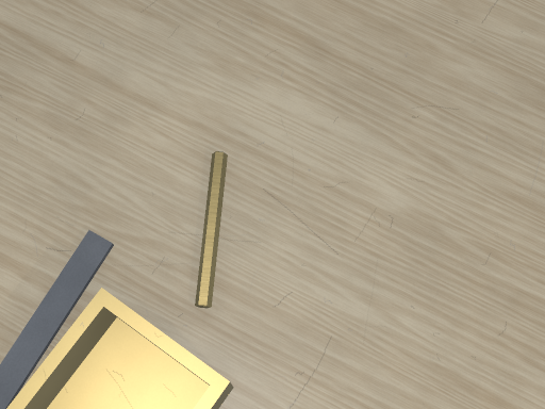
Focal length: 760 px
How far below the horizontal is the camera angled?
73 deg
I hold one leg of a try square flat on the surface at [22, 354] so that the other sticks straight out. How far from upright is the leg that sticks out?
0 deg
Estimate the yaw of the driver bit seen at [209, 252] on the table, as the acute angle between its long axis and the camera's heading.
4 deg
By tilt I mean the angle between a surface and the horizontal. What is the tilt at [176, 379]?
0 deg
